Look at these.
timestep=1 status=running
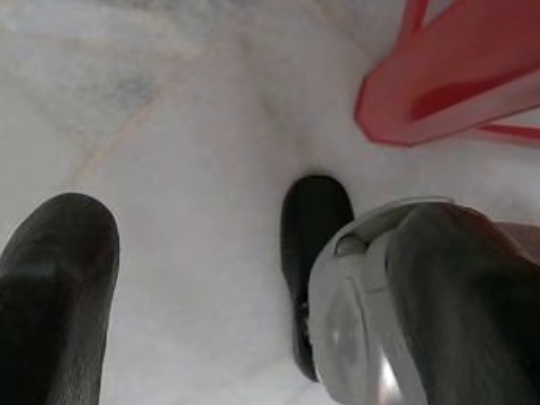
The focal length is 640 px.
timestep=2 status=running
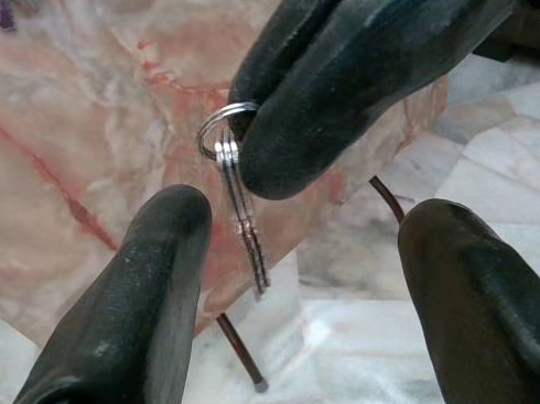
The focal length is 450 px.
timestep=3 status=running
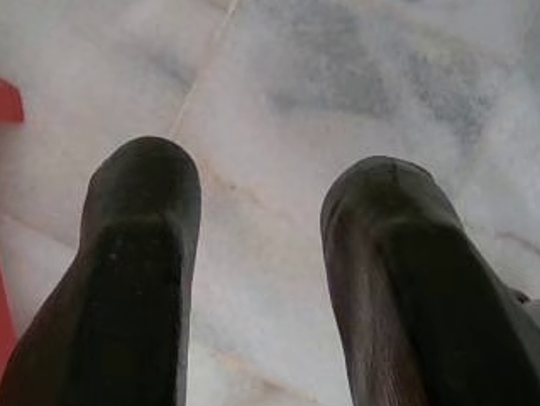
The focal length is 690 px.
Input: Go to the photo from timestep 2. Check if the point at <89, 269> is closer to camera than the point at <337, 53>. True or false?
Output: False
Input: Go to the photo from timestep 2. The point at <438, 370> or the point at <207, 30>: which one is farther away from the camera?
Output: The point at <207, 30>
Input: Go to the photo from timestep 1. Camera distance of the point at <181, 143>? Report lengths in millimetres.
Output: 635 millimeters
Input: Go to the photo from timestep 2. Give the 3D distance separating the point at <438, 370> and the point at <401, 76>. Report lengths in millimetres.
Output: 57 millimeters
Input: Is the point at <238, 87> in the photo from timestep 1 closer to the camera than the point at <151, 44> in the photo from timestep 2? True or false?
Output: False
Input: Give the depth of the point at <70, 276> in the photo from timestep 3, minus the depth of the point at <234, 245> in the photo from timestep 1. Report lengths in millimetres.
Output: -573 millimeters
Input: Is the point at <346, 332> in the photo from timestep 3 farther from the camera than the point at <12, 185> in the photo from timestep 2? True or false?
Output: False
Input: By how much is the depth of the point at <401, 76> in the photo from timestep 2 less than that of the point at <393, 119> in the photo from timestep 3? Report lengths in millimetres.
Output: 560 millimeters
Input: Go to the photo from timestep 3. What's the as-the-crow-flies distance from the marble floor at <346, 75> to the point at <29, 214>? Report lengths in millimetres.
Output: 345 millimeters
